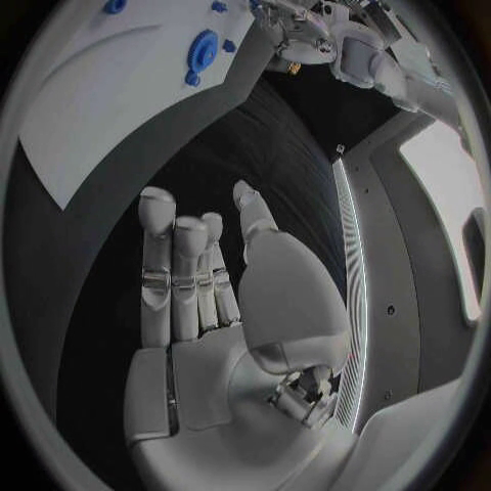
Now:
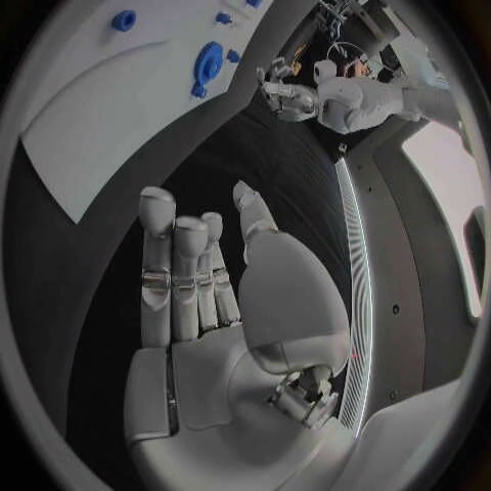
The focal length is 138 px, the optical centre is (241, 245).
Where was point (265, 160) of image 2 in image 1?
[262, 157]
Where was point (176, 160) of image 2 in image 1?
[169, 150]
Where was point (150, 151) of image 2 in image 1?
[142, 139]
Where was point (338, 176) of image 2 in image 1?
[335, 177]
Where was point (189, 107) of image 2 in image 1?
[182, 96]
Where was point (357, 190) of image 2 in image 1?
[354, 192]
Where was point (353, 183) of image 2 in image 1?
[350, 184]
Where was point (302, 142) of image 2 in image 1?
[300, 142]
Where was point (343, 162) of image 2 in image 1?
[340, 162]
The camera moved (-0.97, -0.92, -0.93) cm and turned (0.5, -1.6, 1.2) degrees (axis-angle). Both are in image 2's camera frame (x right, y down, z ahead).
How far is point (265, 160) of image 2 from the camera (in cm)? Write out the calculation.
Same point in image 1: (262, 157)
Lens distortion: too large to triangulate
Depth ≈ 110.9 cm
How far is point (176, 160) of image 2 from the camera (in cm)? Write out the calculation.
Same point in image 1: (169, 150)
Lens distortion: too large to triangulate
Depth ≈ 30.0 cm
